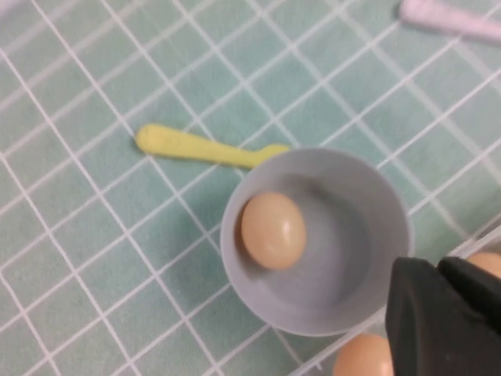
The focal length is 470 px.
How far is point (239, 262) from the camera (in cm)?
34.5
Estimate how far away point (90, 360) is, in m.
0.366
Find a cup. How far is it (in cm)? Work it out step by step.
Pixel: (368, 234)
Opposite edges: (272, 325), (352, 157)
Apparent span = √((352 - 272)² + (325 - 157)²) = 186 px
Real span ≈ 12.5 cm
Distance = focal length × real span / apparent span = 470 × 12.5 / 186 = 31.6 cm
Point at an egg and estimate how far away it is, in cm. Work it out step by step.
Pixel: (272, 229)
Opposite edges: (273, 192), (273, 269)
Apparent span = 269 - 192 = 77 px
Real span ≈ 5.5 cm
Distance = focal length × real span / apparent span = 470 × 5.5 / 77 = 33.6 cm
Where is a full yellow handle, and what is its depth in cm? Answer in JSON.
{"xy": [205, 149], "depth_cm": 39.6}
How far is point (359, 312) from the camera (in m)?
0.313
